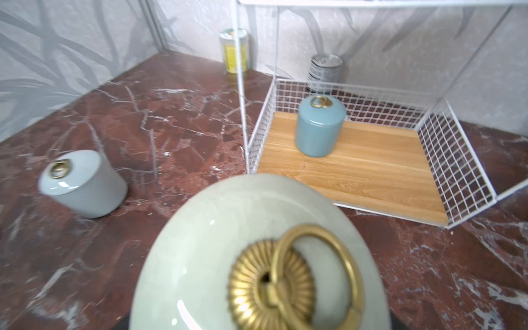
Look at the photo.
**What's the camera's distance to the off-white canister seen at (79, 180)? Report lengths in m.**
Depth: 0.249 m.

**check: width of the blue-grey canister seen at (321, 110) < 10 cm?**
Yes.

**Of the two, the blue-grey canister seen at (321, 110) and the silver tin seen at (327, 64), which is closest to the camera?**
That's the blue-grey canister.

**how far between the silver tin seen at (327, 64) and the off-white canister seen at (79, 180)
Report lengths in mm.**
Somewhere around 511 mm.

